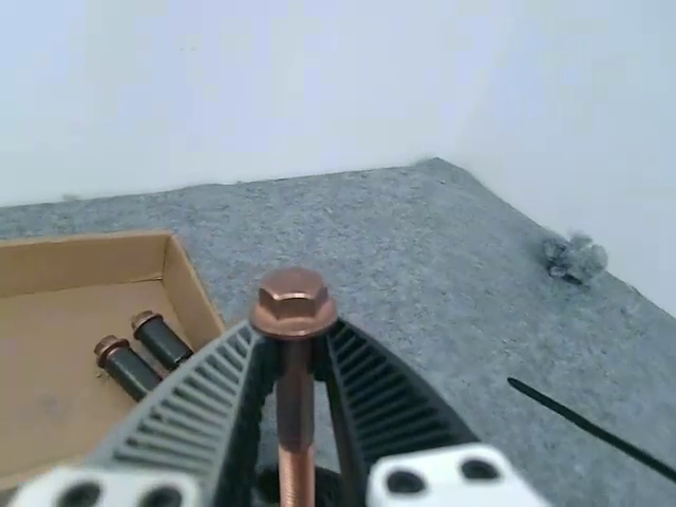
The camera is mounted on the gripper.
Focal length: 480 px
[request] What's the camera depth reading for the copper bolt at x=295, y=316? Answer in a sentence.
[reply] The camera is separated from the copper bolt at x=295, y=316 by 4.5 inches.
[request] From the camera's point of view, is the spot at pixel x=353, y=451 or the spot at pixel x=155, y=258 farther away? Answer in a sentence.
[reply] Out of the spot at pixel x=155, y=258 and the spot at pixel x=353, y=451, the one further from the camera is the spot at pixel x=155, y=258.
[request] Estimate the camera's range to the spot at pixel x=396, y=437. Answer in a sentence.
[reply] The depth at the spot at pixel x=396, y=437 is 3.4 inches.
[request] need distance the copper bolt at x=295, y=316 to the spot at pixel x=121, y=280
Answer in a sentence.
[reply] Taking depth into account, the copper bolt at x=295, y=316 and the spot at pixel x=121, y=280 are 9.3 inches apart.
